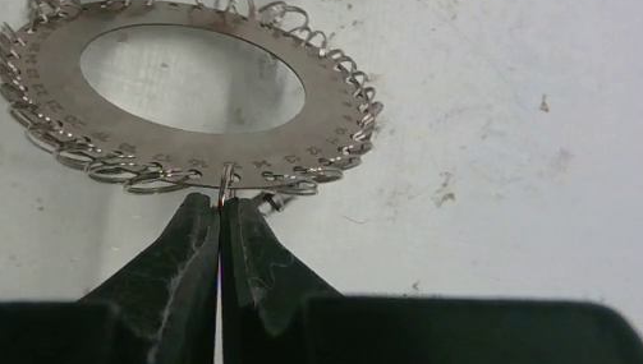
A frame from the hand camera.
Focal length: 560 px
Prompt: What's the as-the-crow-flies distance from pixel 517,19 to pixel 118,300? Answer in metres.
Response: Estimated: 0.344 m.

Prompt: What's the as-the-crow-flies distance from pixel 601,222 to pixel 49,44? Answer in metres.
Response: Estimated: 0.368 m.

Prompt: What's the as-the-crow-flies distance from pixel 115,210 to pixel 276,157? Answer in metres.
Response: Estimated: 0.116 m.

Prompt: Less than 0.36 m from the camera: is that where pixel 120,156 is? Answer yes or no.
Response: Yes.

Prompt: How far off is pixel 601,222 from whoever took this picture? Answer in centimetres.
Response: It's roughly 40.9 cm from the lens.

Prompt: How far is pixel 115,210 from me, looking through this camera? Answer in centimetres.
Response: About 24.8 cm.

